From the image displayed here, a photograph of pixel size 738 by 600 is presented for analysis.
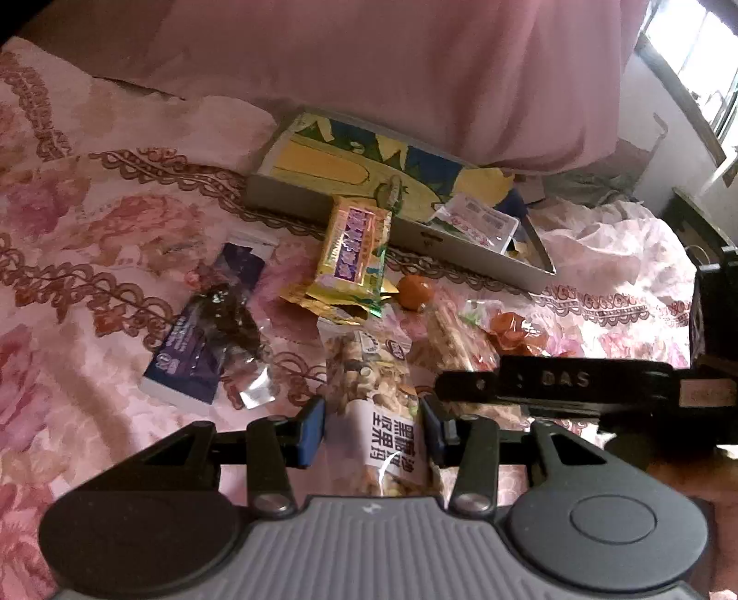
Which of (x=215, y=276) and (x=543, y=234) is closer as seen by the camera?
(x=215, y=276)

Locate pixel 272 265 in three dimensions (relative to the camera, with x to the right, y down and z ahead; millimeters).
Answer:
(-81, -45, 262)

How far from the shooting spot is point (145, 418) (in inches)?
5.51

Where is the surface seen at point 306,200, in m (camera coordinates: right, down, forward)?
(-0.060, -0.109, 0.290)

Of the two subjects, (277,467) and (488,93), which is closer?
(277,467)

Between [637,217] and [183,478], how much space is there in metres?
0.84

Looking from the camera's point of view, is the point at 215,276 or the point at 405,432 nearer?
the point at 405,432

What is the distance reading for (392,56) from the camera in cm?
45.0

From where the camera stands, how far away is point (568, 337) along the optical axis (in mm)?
364

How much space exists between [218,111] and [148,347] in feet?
1.04

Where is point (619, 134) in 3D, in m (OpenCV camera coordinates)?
(0.633, -0.486, 0.617)

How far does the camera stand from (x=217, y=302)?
0.675 ft

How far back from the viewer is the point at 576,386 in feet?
0.42

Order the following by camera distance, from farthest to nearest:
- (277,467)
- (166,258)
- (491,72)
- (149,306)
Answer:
(491,72) > (166,258) > (149,306) > (277,467)

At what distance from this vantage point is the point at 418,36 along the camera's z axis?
16.66 inches

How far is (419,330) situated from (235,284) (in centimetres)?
14.9

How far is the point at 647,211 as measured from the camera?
58.8 centimetres

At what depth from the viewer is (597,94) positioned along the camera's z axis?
0.42 metres

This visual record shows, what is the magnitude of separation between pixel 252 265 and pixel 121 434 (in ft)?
0.52

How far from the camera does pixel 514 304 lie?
34.6cm

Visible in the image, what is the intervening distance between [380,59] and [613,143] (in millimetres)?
478

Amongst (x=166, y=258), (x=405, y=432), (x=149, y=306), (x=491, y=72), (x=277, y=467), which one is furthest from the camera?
(x=491, y=72)

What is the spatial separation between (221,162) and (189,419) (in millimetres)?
247
